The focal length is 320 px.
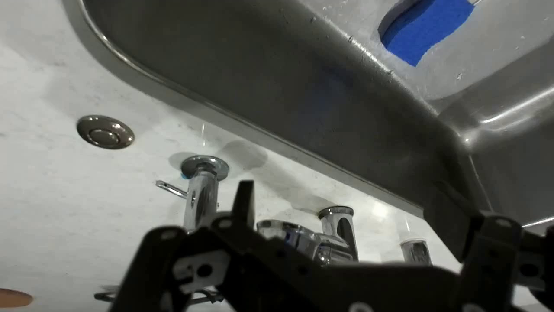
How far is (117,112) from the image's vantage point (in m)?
0.271

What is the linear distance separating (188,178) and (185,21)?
163mm

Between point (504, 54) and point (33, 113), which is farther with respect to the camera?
point (504, 54)

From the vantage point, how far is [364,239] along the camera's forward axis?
0.548m

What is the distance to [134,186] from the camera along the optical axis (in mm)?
371

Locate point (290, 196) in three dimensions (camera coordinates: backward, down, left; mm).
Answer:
(-410, 51, -14)

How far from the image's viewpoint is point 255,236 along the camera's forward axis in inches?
4.05

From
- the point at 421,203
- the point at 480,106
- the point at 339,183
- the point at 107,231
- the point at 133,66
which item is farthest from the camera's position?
the point at 480,106

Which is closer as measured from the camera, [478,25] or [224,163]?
[224,163]

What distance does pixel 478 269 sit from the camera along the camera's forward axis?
0.085m

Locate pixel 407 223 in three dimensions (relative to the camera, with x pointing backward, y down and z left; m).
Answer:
(-0.500, 0.104, -0.202)

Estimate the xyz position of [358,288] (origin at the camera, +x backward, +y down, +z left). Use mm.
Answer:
(-79, 33, -20)

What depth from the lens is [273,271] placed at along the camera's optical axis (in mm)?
84

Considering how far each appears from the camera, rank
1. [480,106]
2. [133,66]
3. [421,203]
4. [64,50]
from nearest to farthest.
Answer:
[64,50] → [133,66] → [421,203] → [480,106]

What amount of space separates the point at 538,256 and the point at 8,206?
0.519m

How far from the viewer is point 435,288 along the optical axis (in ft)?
0.283

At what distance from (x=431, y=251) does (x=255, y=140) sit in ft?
1.563

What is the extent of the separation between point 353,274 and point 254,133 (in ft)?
0.787

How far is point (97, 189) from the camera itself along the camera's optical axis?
0.373 meters

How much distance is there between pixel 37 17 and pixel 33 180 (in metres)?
0.223

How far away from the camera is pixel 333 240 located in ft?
1.301

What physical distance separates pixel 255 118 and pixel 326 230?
205 mm

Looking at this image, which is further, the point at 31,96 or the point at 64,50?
the point at 31,96
